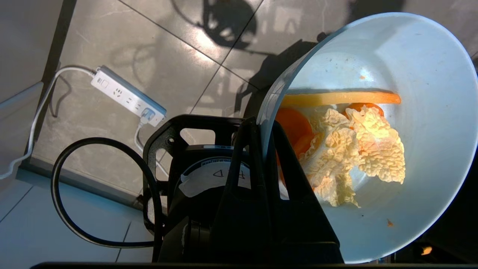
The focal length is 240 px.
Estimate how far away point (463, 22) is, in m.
0.654
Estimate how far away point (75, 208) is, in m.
0.794
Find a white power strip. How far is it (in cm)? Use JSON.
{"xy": [108, 82], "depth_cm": 65.1}
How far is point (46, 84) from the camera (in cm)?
63.2
